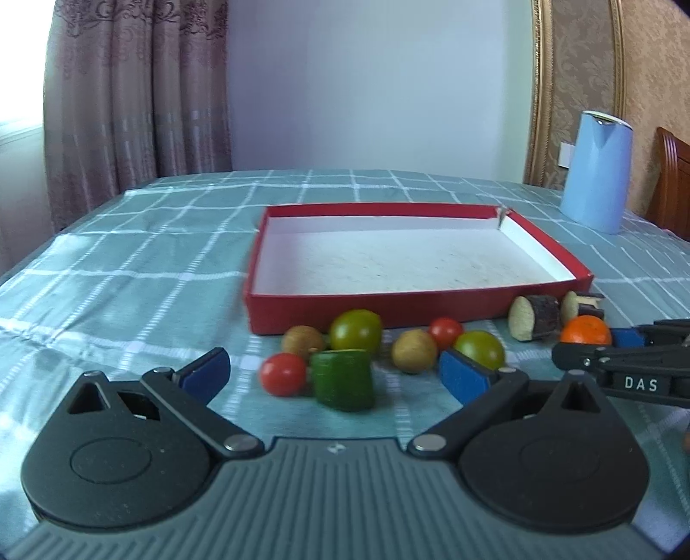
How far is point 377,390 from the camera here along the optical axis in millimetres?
187

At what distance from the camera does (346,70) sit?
3.574 ft

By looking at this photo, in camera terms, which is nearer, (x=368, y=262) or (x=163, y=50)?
(x=368, y=262)

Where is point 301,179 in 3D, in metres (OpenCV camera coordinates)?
(-0.072, -0.194, 0.644)

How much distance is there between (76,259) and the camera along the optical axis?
325 mm

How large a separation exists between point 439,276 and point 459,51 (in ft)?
3.648

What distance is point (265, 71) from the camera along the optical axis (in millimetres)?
1154

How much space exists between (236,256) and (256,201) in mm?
201

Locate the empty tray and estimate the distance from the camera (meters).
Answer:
(367, 303), 0.219 meters

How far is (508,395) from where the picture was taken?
0.075 metres

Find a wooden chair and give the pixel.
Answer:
(672, 181)

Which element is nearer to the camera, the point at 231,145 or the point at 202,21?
the point at 202,21

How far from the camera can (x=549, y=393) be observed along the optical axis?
0.077 meters

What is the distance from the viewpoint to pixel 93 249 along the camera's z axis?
34.9cm

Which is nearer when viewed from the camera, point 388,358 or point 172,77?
point 388,358

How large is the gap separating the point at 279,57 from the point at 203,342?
1.312 meters

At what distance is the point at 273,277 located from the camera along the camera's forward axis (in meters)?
0.299

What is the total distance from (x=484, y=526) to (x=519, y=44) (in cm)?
138.7

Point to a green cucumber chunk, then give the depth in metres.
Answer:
[343,379], 0.164 metres

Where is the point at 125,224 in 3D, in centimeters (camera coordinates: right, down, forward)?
(-33.3, -7.6, 42.6)

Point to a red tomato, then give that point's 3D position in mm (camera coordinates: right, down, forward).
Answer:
[282, 374], at (-31, 57, 175)
